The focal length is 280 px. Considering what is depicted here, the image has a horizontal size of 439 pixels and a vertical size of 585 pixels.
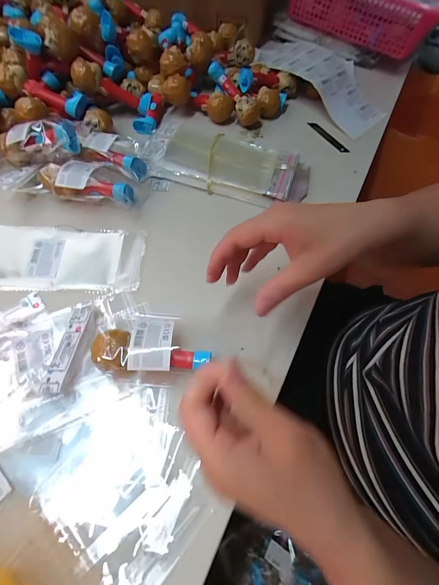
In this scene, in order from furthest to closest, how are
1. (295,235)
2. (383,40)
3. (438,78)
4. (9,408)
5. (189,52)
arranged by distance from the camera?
(438,78)
(383,40)
(189,52)
(9,408)
(295,235)

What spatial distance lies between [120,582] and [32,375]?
0.202m

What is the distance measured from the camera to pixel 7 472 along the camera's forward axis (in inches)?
10.20

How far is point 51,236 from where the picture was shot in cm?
38.8

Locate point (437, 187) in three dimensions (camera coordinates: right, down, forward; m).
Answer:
(0.239, -0.115, 0.308)

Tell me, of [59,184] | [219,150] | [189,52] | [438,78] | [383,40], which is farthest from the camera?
[438,78]

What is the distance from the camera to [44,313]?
334 millimetres

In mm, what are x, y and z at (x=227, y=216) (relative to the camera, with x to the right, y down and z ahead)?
(13, -125, 459)

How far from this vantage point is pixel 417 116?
951mm

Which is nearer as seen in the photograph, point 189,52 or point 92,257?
point 92,257

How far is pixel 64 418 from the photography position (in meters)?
0.282

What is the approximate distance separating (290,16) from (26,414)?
900 mm

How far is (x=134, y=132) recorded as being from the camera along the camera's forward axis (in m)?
0.505

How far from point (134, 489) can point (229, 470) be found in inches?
6.19

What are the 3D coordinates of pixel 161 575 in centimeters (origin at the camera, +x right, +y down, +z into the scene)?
(-4.8, 23.5, 23.2)

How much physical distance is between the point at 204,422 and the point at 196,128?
0.501 metres

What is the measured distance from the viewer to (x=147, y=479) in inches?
10.41

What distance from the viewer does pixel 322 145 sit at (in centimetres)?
51.7

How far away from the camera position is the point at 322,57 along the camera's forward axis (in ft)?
1.891

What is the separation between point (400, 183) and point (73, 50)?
46.68 inches

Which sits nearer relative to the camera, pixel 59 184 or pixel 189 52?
pixel 59 184

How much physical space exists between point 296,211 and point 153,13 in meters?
0.615

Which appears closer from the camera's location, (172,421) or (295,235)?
(295,235)
